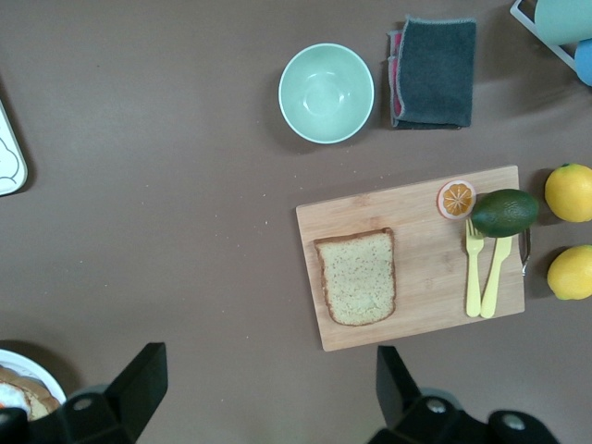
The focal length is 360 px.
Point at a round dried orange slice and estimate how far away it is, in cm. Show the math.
Pixel: (457, 196)
Edge pixels: (456, 180), (456, 218)
Apparent size = 218 - 180 = 38 px
Actual size ≈ 5.5 cm
Distance = focal length × actual size / apparent size = 360 × 5.5 / 38 = 52.1 cm
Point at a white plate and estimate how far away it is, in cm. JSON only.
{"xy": [35, 370], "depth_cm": 53.4}
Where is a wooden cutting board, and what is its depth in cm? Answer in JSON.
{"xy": [430, 256], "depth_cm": 54.0}
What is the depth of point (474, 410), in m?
0.616
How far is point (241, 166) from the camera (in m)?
0.512
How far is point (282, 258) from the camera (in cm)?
54.5
